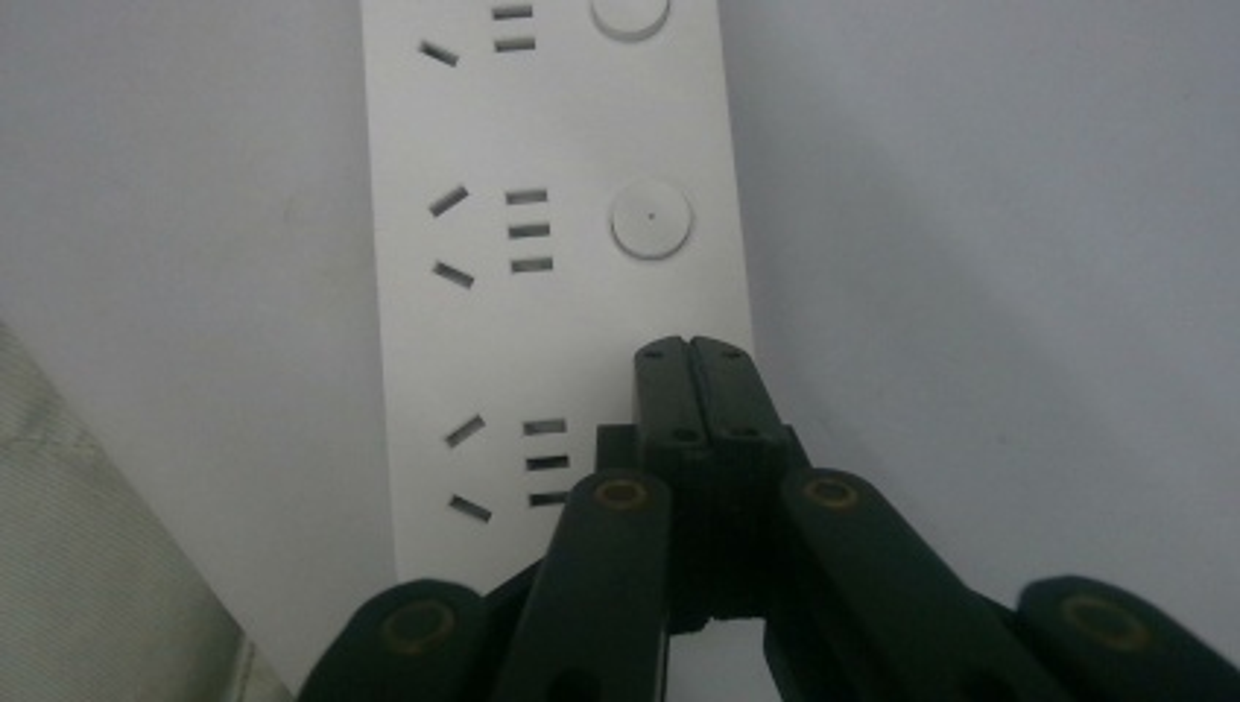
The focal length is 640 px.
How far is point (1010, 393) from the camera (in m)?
0.145
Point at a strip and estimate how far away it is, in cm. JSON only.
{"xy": [539, 293], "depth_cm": 11.4}
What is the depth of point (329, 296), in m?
0.145
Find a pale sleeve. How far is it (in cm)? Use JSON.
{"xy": [103, 560], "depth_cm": 14.1}
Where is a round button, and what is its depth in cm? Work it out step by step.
Location: (644, 220)
Opposite edges: (612, 219), (691, 219)
Apparent size = 691 - 612 = 79 px
Actual size ~ 1.4 cm
Depth = focal length * actual size / apparent size = 640 * 1.4 / 79 = 11.3 cm
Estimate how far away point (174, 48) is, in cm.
14.8
